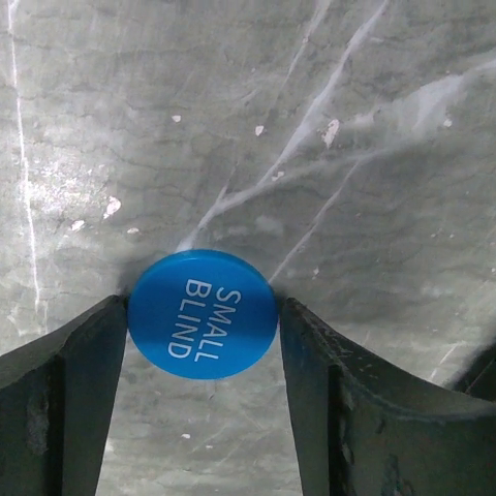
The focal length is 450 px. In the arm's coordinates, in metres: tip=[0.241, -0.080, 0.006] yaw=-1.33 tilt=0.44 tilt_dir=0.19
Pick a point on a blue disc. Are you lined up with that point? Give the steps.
Blue disc: pixel (200, 307)
Going straight down, the gripper lands at: (201, 303)
Error right in the image ≈ 0.000 m
Error up in the image ≈ 0.001 m
Image right, in the arm's axes = (cos(yaw), sin(yaw)) = (cos(-1.33), sin(-1.33)) = (0.238, -0.971)
Image up, in the arm's axes = (-sin(yaw), cos(yaw)) = (0.971, 0.238)
Move = error right × image right + error up × image up = 0.000 × (0.238, -0.971) + 0.001 × (0.971, 0.238) = (0.001, 0.000) m
New position = tip + move = (0.241, -0.080) + (0.001, 0.000) = (0.242, -0.080) m
Distance to move = √(0.001² + 0.000²) = 0.001 m
Lined up (within 0.02 m)? 0.001 < 0.02, so yes
